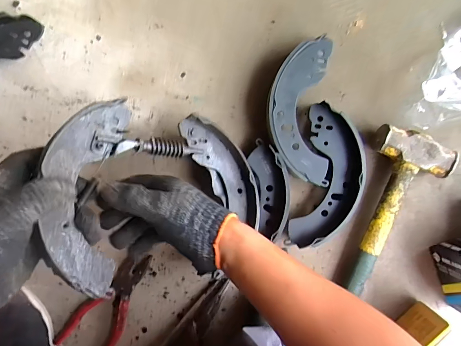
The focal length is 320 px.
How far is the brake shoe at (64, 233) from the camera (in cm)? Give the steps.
Edges: (109, 101), (90, 298)
Actual size across the view ≈ 20.9 cm
Size in pixels = √((109 − 90)² + (298 − 101)²) = 198 px
Distance = focal length × actual size ÷ size in pixels = 320 × 20.9 ÷ 198 = 33.8 cm
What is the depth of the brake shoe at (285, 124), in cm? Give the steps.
Edges: (321, 35), (317, 186)
Actual size across the view ≈ 21.4 cm
Size in pixels = √((321 − 317)² + (186 − 35)²) = 151 px
Distance = focal length × actual size ÷ size in pixels = 320 × 21.4 ÷ 151 = 45.4 cm
